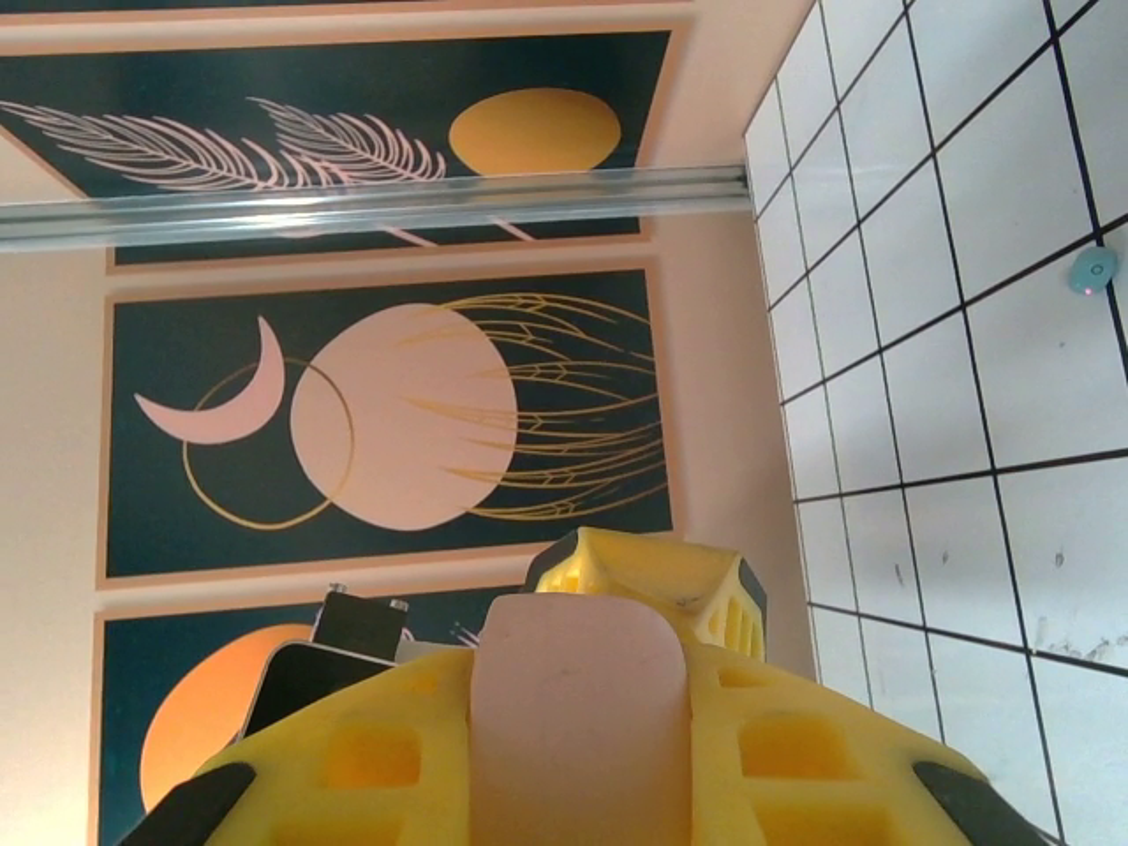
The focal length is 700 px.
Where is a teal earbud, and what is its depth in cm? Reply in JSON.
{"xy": [1097, 268], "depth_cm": 31.0}
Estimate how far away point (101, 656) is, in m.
0.727
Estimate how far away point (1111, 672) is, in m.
0.329
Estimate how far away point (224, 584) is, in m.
0.743
